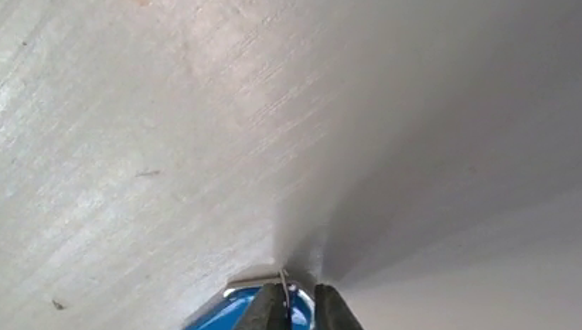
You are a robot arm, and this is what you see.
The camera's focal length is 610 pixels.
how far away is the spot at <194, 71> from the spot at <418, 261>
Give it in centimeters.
6.7
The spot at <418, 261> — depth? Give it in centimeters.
14.2
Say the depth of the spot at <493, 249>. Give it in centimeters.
13.6
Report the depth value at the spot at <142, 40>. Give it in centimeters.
11.6
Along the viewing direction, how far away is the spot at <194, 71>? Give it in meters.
0.119
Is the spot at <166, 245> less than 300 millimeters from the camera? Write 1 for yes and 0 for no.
1
